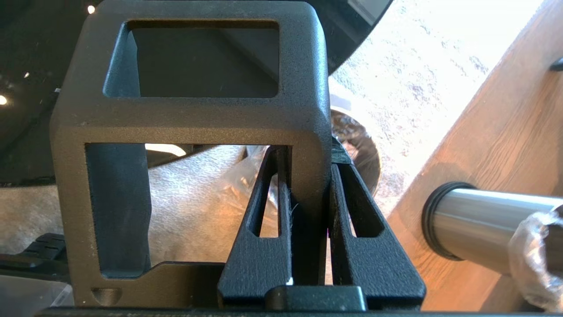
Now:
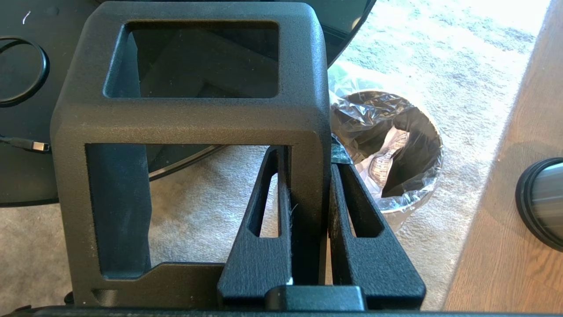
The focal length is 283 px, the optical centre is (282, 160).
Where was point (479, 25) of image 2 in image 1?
[451, 43]
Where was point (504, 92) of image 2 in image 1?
[447, 115]
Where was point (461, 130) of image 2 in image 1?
[403, 140]
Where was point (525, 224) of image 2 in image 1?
[422, 230]
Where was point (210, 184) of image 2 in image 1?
hidden
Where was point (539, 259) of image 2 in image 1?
[422, 258]
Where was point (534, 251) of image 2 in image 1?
[420, 251]
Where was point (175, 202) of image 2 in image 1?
hidden
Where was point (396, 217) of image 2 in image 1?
hidden
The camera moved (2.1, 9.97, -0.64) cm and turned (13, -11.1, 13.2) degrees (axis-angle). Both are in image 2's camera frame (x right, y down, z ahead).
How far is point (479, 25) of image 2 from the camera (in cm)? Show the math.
In image 1: (451, 43)
Lens distortion: small
With the camera's turn undone = (451, 43) rotated by (-13, 11.1, -13.2) degrees = (489, 60)
Parallax in y = 60 − 25 = 35 px
Pixels from centre = 60 − 160 = -100 px
Depth = (focal length × move down − pixels from centre × move ahead) / parallax = (283 × 9.97 − (-100) × (-0.64)) / 35 = (2821.51 − 64) / 35 = 2757.51 / 35 = 78.8 cm
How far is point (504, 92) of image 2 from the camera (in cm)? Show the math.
In image 1: (447, 115)
Lens distortion: small
With the camera's turn undone = (447, 115) rotated by (-13, 11.1, -13.2) degrees = (515, 130)
Parallax in y = 130 − 92 = 38 px
Pixels from centre = 130 − 160 = -30 px
Depth = (focal length × move down − pixels from centre × move ahead) / parallax = (283 × 9.97 − (-30) × (-0.64)) / 38 = (2821.51 − 19.2) / 38 = 2802.31 / 38 = 73.7 cm
